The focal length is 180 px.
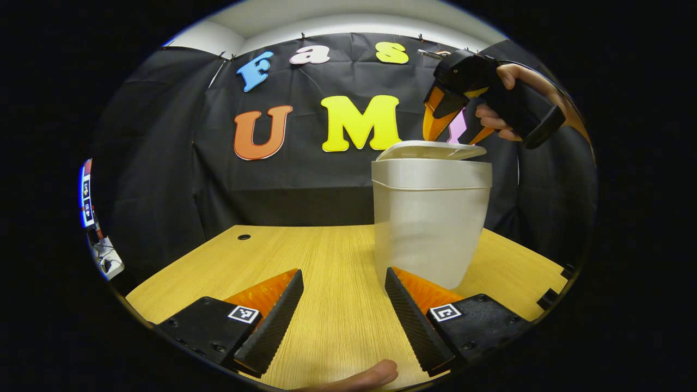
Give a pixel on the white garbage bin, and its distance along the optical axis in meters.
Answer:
[432, 218], 0.215 meters

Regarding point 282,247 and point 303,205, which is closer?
point 282,247

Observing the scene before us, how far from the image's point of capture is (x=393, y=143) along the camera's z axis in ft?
2.177

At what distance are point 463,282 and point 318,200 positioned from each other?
0.583 m

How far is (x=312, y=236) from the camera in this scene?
0.599 m

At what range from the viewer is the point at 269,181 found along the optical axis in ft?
2.154

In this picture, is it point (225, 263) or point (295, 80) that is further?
point (295, 80)

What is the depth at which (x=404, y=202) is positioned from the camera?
0.215 m

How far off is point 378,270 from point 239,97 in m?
0.982

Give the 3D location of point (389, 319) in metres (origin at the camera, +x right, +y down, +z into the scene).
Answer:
(0.068, 0.221, 0.216)

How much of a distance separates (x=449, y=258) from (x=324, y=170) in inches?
22.03

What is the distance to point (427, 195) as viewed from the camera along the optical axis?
206 millimetres

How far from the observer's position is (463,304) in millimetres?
65

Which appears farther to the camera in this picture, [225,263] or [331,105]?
[331,105]

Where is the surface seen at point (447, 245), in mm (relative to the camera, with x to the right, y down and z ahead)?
(155, 79, 228)

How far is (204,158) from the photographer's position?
1.919ft

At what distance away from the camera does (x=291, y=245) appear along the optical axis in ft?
1.684

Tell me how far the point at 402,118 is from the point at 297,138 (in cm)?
45.9
